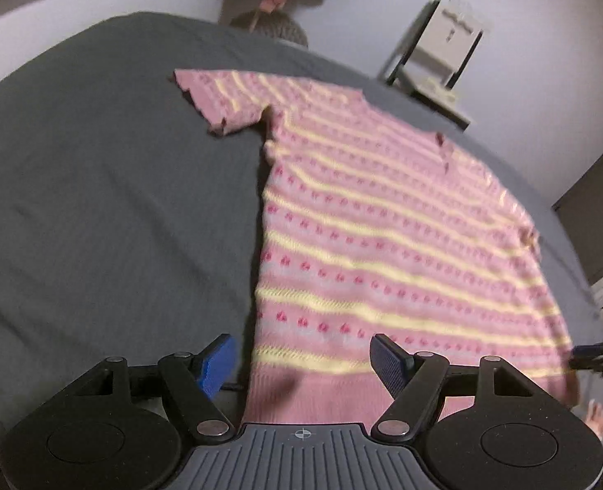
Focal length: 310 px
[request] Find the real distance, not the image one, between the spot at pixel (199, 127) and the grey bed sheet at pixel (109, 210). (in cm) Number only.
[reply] 14.8
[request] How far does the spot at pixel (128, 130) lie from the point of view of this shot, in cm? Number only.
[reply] 26.5
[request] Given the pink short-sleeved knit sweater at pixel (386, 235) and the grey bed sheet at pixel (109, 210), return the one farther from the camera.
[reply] pink short-sleeved knit sweater
